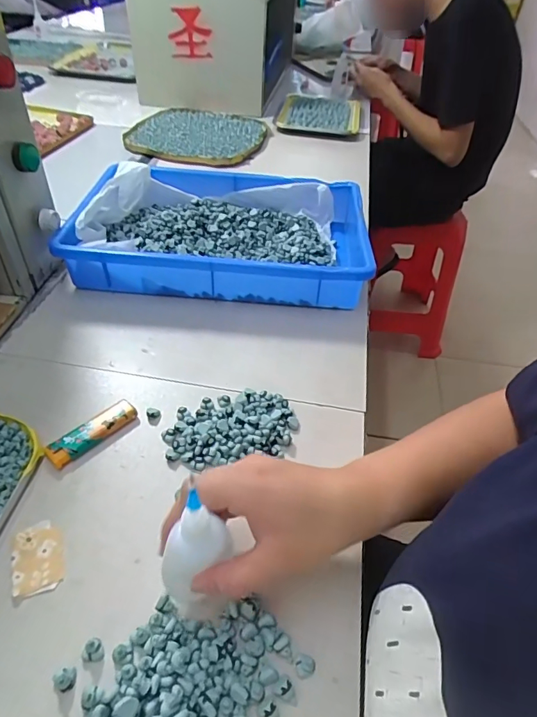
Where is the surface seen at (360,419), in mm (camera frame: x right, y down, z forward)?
(87, 57, 430)

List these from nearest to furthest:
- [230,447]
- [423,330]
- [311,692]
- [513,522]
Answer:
1. [513,522]
2. [311,692]
3. [230,447]
4. [423,330]

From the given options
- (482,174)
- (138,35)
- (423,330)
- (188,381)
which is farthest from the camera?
(423,330)

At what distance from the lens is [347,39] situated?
1.675 m

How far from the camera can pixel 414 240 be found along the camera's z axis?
4.682 feet

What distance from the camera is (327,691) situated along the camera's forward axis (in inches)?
10.73

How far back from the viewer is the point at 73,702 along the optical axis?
0.860 feet

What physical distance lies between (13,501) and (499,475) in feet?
1.098

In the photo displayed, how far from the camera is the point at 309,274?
19.58 inches

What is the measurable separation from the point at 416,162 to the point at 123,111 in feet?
2.548

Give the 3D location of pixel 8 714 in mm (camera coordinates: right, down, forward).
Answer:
(-148, 202, 258)

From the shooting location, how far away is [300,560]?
26.2cm

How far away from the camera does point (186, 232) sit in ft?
1.965

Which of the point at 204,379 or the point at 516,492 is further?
the point at 204,379

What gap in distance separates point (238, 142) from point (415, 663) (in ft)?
3.019

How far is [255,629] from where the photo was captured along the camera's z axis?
28.9 centimetres

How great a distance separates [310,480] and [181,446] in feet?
0.479

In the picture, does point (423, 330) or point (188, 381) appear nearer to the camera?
point (188, 381)

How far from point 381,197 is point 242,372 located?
1.047m

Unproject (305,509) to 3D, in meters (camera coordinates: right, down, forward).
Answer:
(0.022, 0.088, 0.265)

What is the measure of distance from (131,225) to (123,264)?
0.451 feet

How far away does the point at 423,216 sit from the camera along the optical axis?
53.64 inches

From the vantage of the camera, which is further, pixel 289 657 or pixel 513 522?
pixel 289 657
